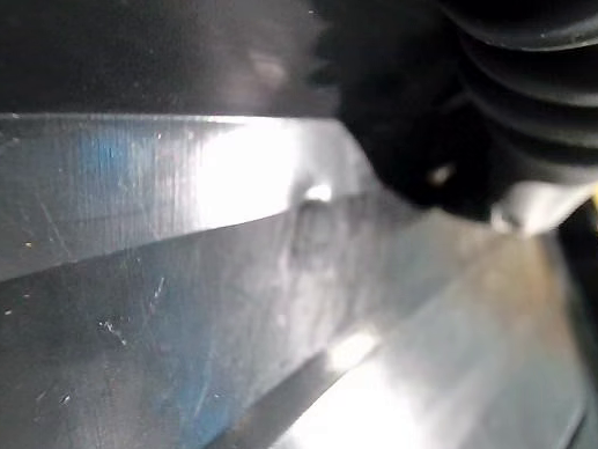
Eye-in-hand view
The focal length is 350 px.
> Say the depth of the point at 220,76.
Maybe 6.5 cm.
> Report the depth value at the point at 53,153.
It's 5.8 cm away.
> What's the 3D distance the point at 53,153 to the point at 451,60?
I get 8.1 cm.
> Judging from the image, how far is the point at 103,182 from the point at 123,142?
Straight line: 0.9 cm.
